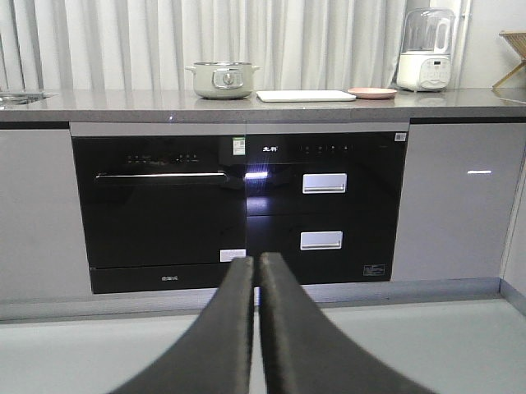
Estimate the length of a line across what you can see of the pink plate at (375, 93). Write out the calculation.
Actual span ≈ 17.7 cm
Edges: (350, 93), (395, 94)
Span in pixels = √((395 − 350)² + (94 − 93)²) = 45 px
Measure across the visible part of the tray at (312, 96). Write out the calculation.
Actual span ≈ 39.1 cm
Edges: (257, 96), (355, 96)
Span in pixels = 355 − 257 = 98 px
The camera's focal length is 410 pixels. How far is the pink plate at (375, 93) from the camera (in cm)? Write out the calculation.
Depth = focal length × actual span / span in pixels = 410 × 17.7 / 45 = 161.3 cm
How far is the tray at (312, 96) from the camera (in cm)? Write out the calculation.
Depth = focal length × actual span / span in pixels = 410 × 39.1 / 98 = 163.6 cm
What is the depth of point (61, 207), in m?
1.454
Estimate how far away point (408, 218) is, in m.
1.603
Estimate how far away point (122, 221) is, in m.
1.494
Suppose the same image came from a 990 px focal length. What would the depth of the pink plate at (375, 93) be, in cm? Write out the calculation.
Depth = focal length × actual span / span in pixels = 990 × 17.7 / 45 = 389.4 cm
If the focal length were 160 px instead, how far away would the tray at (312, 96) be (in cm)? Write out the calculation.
Depth = focal length × actual span / span in pixels = 160 × 39.1 / 98 = 63.8 cm
